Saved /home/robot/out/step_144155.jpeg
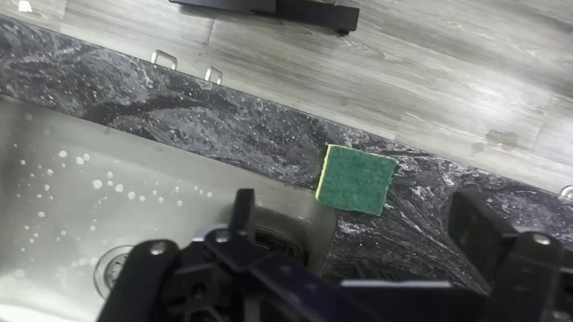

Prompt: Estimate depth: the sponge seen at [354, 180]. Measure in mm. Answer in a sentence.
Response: The depth of the sponge seen at [354, 180] is 418 millimeters.

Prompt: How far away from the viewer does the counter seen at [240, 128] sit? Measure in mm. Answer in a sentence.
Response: From the viewpoint of this photo, the counter seen at [240, 128] is 419 millimeters away.

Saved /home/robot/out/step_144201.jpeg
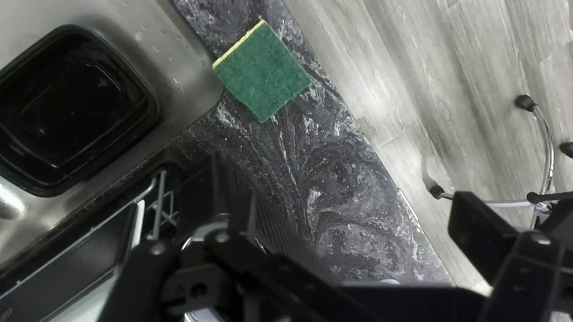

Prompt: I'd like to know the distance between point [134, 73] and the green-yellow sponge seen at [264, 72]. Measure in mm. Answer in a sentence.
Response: Going straight from point [134, 73] to the green-yellow sponge seen at [264, 72] covers 177 millimeters.

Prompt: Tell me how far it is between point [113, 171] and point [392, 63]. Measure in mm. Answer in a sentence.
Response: The straight-line distance between point [113, 171] and point [392, 63] is 1198 millimeters.

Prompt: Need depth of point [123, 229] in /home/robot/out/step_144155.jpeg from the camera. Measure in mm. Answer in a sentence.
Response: Point [123, 229] in /home/robot/out/step_144155.jpeg is at a depth of 600 millimeters.

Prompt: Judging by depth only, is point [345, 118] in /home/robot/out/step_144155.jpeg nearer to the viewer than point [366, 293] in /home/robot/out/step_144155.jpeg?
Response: No.

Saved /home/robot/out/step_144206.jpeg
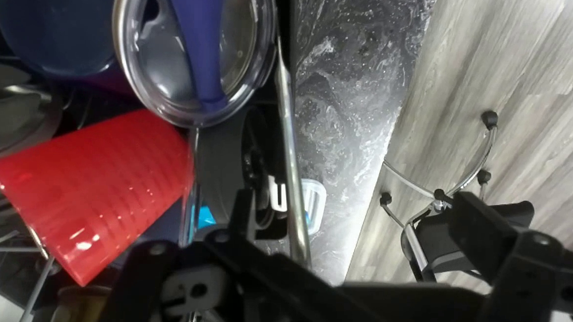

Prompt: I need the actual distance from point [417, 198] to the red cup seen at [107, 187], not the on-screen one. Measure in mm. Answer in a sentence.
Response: Point [417, 198] and the red cup seen at [107, 187] are 2121 millimeters apart.

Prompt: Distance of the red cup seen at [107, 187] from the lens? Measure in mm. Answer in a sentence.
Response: Looking through the camera, the red cup seen at [107, 187] is about 177 millimeters away.

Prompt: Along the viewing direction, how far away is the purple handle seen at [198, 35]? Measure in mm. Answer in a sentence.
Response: The z-distance from the camera to the purple handle seen at [198, 35] is 165 millimeters.

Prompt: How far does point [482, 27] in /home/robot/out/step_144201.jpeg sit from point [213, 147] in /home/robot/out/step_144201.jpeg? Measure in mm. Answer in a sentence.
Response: The distance from point [213, 147] in /home/robot/out/step_144201.jpeg to point [482, 27] in /home/robot/out/step_144201.jpeg is 1389 millimeters.

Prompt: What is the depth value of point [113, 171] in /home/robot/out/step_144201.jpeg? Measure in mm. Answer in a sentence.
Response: Measured from the camera, point [113, 171] in /home/robot/out/step_144201.jpeg is 478 millimeters away.

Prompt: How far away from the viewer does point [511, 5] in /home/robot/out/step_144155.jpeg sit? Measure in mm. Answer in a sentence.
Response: Point [511, 5] in /home/robot/out/step_144155.jpeg has a depth from the camera of 1288 millimeters.

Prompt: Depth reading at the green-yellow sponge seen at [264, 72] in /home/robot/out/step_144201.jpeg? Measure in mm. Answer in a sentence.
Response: The depth of the green-yellow sponge seen at [264, 72] in /home/robot/out/step_144201.jpeg is 361 millimeters.

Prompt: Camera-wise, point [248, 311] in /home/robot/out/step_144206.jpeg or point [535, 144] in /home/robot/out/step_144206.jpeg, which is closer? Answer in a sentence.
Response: Looking at point [248, 311] in /home/robot/out/step_144206.jpeg and point [535, 144] in /home/robot/out/step_144206.jpeg, what sits nearer the lens is point [248, 311] in /home/robot/out/step_144206.jpeg.

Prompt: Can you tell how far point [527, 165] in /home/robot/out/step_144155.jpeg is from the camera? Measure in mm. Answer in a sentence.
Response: The range from the camera to point [527, 165] in /home/robot/out/step_144155.jpeg is 1403 millimeters.

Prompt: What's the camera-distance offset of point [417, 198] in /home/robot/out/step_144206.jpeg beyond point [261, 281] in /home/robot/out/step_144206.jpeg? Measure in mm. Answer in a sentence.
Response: Compared with point [261, 281] in /home/robot/out/step_144206.jpeg, point [417, 198] in /home/robot/out/step_144206.jpeg is farther from the lens by 2020 millimeters.

